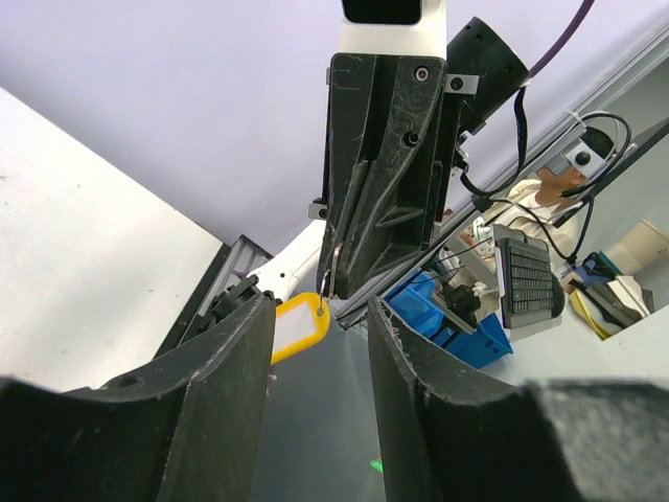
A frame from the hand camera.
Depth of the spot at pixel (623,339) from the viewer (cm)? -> approx. 218.6 centimeters
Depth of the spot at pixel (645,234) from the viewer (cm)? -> approx. 250.0 centimeters
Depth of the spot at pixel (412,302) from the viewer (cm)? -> approx. 113.5 centimeters
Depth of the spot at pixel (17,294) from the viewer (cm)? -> approx. 49.3 centimeters
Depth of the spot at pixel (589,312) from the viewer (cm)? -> approx. 240.9 centimeters
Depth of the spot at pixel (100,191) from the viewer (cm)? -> approx. 69.4 centimeters
